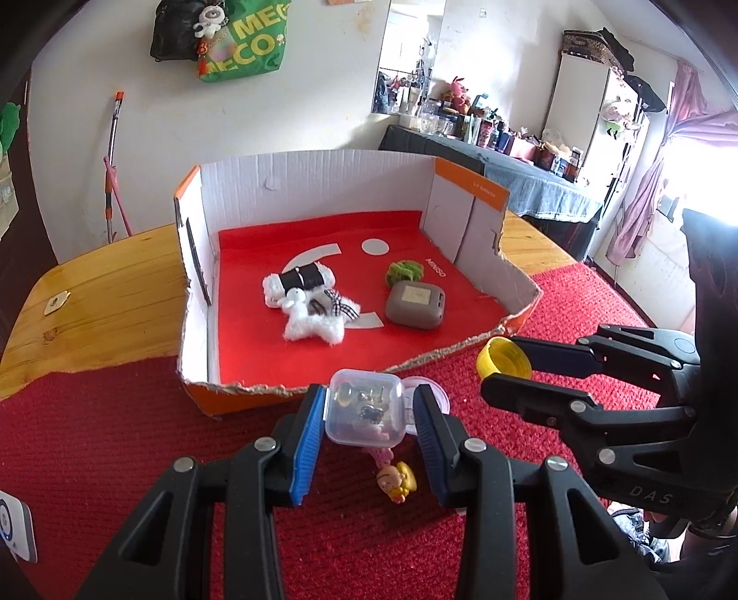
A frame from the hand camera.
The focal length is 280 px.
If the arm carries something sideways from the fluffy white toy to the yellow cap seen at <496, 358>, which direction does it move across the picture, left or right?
Right
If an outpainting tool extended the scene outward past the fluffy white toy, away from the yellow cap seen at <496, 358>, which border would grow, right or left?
Left
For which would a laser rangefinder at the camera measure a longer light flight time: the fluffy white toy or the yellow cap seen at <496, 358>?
The fluffy white toy
